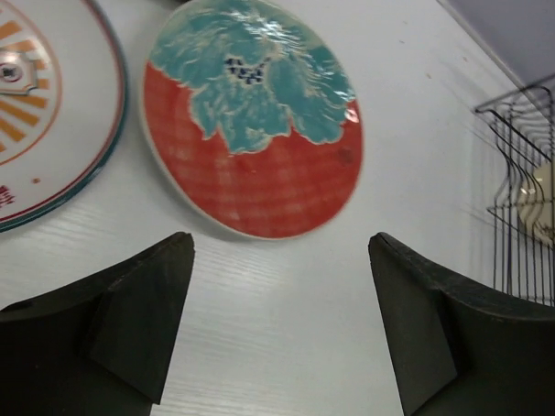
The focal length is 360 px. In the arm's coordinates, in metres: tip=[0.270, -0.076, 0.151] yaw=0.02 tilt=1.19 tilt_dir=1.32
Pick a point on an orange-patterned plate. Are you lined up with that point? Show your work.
Orange-patterned plate: pixel (41, 104)
Going straight down, the gripper lands at: (177, 258)
Error right in the picture ≈ -0.096 m
Error up in the picture ≈ 0.093 m
Picture right, in the arm's axes = (cos(yaw), sin(yaw)) = (cos(0.02), sin(0.02)) = (1.000, 0.020)
Picture up, in the arm's axes = (-sin(yaw), cos(yaw)) = (-0.020, 1.000)
Move = error right * picture right + error up * picture up = -0.096 * (1.000, 0.020) + 0.093 * (-0.020, 1.000) = (-0.098, 0.091) m
Goal = tip + move = (0.270, -0.076) + (-0.098, 0.091) = (0.172, 0.015) m
Distance to move = sqrt((-0.098)^2 + 0.091^2) = 0.134 m
Lined up (within 0.02 m)? 0.134 >= 0.02, so no
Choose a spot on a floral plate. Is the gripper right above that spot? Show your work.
Floral plate: pixel (252, 114)
Going straight down, the gripper lands at: (177, 258)
Error right in the picture ≈ 0.053 m
Error up in the picture ≈ 0.125 m
Picture right, in the arm's axes = (cos(yaw), sin(yaw)) = (cos(0.02), sin(0.02)) = (1.000, 0.020)
Picture up, in the arm's axes = (-sin(yaw), cos(yaw)) = (-0.020, 1.000)
Move = error right * picture right + error up * picture up = 0.053 * (1.000, 0.020) + 0.125 * (-0.020, 1.000) = (0.050, 0.126) m
Goal = tip + move = (0.270, -0.076) + (0.050, 0.126) = (0.320, 0.050) m
Distance to move = sqrt(0.050^2 + 0.126^2) = 0.136 m
Lined up (within 0.02 m)? 0.136 >= 0.02, so no
